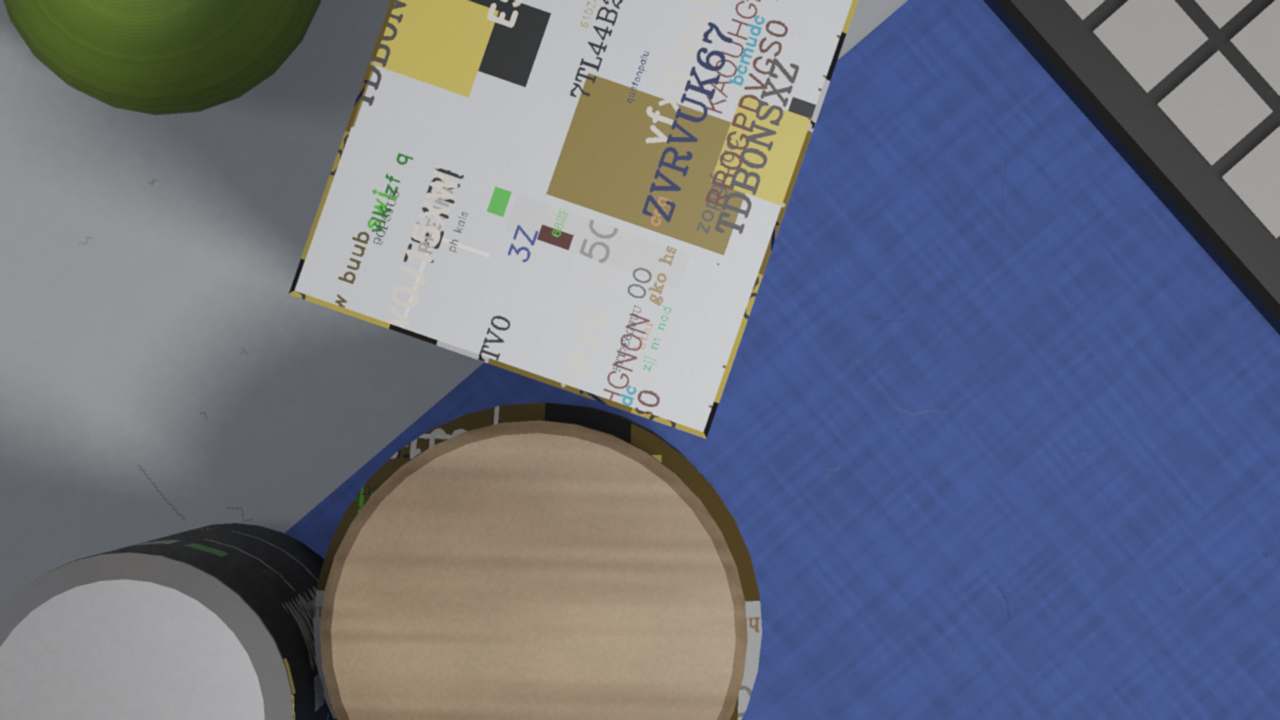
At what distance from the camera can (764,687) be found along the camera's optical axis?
613 millimetres

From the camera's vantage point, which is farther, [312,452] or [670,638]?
[312,452]

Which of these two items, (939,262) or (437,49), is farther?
(939,262)

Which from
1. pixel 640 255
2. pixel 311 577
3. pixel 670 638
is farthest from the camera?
pixel 311 577

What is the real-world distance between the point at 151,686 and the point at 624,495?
0.265ft

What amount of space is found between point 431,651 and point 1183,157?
19.7 centimetres

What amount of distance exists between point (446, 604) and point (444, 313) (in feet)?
0.213

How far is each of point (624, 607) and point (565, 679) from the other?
1.5 cm

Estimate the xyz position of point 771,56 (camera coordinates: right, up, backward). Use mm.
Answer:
(19, 44, -447)

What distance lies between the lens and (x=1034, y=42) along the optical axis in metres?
0.603

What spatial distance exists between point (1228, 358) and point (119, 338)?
8.78 inches

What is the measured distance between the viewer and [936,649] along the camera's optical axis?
2.012 feet

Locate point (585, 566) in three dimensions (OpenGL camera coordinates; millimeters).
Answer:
(-9, -33, -493)

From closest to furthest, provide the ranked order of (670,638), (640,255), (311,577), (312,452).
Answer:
(640,255) < (670,638) < (311,577) < (312,452)

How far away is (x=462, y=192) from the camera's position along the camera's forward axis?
17.61 inches

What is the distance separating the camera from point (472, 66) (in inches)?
17.62

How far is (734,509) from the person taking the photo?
0.614 metres

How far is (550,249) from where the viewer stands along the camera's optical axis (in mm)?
447

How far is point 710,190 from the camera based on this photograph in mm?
447

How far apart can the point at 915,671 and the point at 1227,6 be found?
0.145m

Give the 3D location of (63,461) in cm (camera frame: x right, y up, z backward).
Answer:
(-11.6, -2.0, -61.5)

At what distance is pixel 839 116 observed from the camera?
615 millimetres

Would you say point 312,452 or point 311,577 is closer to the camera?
point 311,577
